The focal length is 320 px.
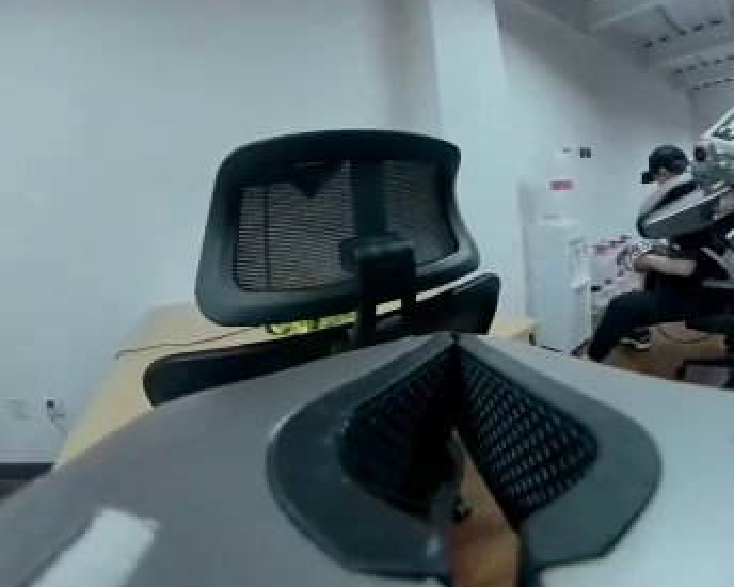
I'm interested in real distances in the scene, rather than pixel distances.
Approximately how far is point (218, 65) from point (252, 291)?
136.1cm

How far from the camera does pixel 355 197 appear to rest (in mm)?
326

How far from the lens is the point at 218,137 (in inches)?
49.43

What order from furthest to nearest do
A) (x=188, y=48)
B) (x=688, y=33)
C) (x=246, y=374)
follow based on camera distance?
1. (x=688, y=33)
2. (x=188, y=48)
3. (x=246, y=374)

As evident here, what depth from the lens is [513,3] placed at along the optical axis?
159.0 centimetres

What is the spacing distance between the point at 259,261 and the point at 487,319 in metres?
0.375

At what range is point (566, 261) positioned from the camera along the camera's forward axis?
5.576 feet

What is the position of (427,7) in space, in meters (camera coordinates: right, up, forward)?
(0.250, 1.474, 1.222)

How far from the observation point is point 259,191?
31.7 cm

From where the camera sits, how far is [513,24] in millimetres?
1652

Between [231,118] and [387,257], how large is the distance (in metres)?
1.318

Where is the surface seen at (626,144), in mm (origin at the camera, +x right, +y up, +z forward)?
(2905, 1523, 2583)

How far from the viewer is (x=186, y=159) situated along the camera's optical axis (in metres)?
1.232

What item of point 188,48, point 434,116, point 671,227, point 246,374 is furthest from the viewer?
point 434,116

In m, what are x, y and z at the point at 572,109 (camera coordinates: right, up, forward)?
(1.785, 1.533, 2.100)

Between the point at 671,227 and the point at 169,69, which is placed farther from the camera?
the point at 169,69

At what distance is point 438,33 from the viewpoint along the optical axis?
4.123ft

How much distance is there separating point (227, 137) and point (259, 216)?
1.206 m

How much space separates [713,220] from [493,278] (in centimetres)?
33.0

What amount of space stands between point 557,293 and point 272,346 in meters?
1.933

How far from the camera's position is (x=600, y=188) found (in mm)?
2465

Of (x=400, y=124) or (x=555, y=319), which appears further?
(x=555, y=319)

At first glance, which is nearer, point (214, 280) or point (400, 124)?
point (214, 280)
